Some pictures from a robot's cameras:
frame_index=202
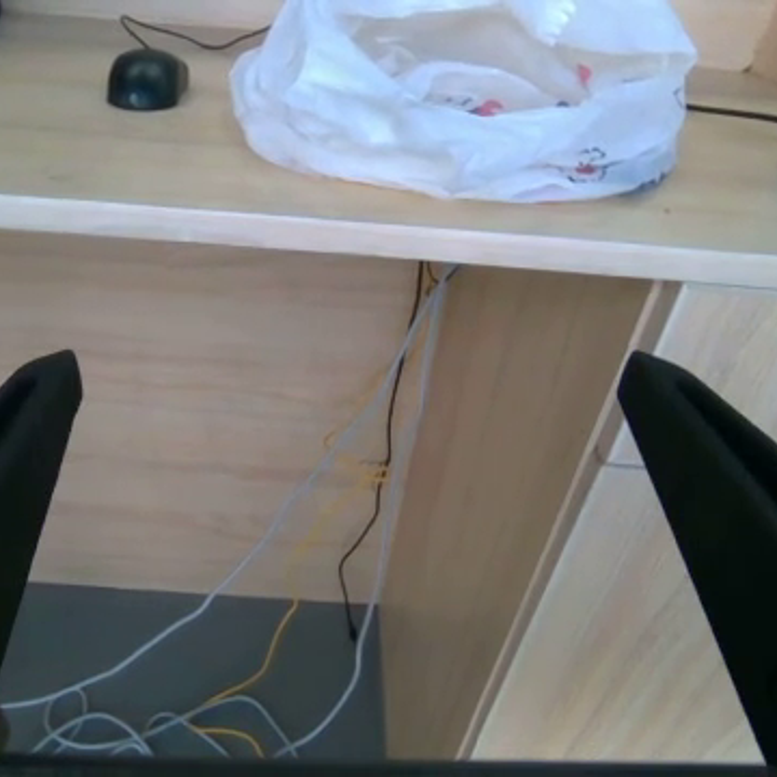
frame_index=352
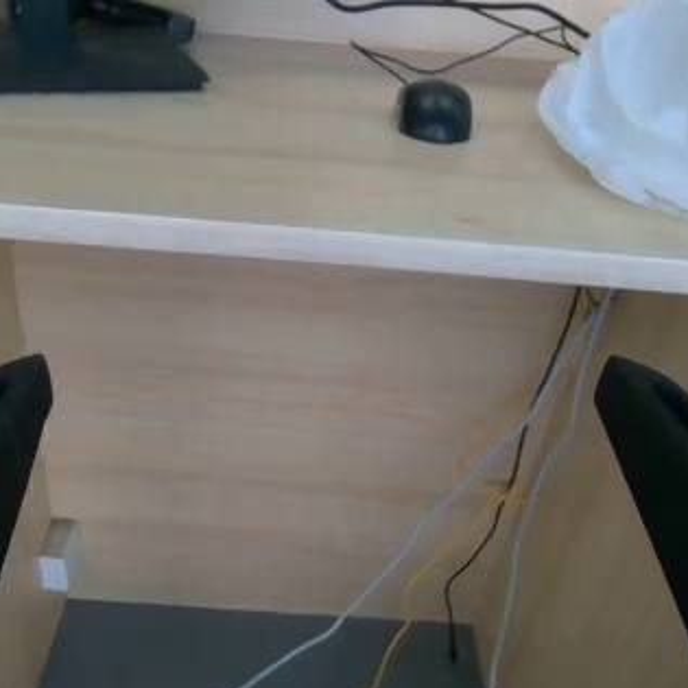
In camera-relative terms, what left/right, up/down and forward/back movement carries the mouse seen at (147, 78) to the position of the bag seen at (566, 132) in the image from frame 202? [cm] right by 25.6, down by 9.4, back by 14.2
